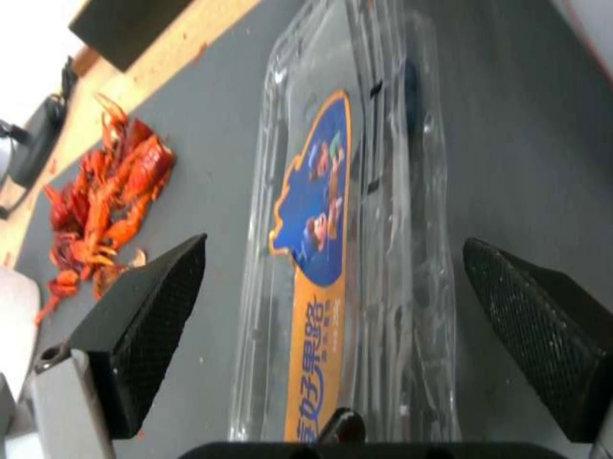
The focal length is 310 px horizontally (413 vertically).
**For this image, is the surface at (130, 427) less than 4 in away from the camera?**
yep

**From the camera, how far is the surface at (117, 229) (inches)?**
In this image, the depth of the surface at (117, 229) is roughly 12.2 in.

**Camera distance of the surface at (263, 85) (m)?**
The surface at (263, 85) is at a depth of 0.274 m.

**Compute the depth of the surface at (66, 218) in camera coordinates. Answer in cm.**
From the viewpoint of this photo, the surface at (66, 218) is 34.6 cm away.

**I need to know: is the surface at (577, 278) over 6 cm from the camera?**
yep

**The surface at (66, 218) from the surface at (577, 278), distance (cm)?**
A straight line from the surface at (66, 218) to the surface at (577, 278) would be 44.1 cm long.

